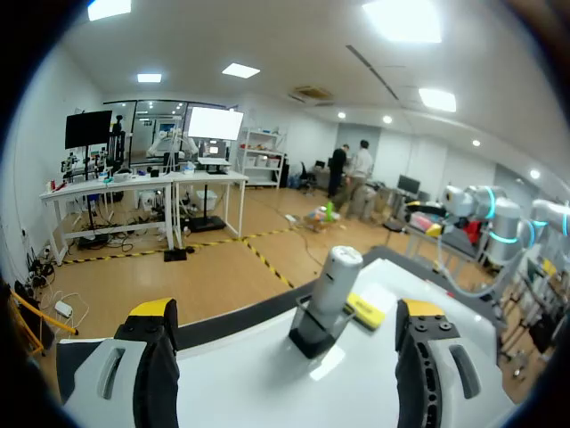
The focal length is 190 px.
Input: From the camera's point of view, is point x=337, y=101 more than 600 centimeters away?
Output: no
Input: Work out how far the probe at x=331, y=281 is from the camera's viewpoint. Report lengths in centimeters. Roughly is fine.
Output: 23 centimeters
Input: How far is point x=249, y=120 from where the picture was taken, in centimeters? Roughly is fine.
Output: 432 centimeters
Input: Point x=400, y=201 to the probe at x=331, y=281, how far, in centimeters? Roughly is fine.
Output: 497 centimeters
